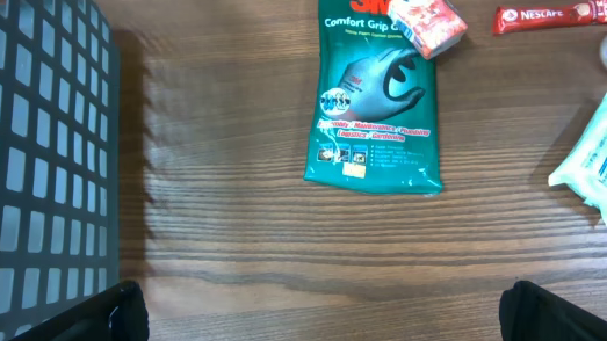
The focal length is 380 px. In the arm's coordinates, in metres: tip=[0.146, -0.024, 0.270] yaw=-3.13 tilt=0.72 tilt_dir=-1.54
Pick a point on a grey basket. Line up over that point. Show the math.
Grey basket: pixel (38, 56)
Where the gripper would land: (332, 278)
Offset right in the picture ≈ -0.208 m
Offset up in the picture ≈ 0.151 m
Picture right, in the arm's axes = (cos(yaw), sin(yaw)) = (cos(-3.13), sin(-3.13)) = (-1.000, -0.012)
Picture up, in the arm's axes = (-sin(yaw), cos(yaw)) = (0.012, -1.000)
Move = offset right × picture right + offset up × picture up = -0.208 × (-1.000, -0.012) + 0.151 × (0.012, -1.000) = (0.210, -0.149) m
New position = tip + move = (0.146, -0.024) + (0.210, -0.149) = (0.356, -0.173) m
Length of the move = √(0.210² + (-0.149)²) = 0.257 m
Lined up before moving (within 0.02 m)? 0.257 ≥ 0.02, so no
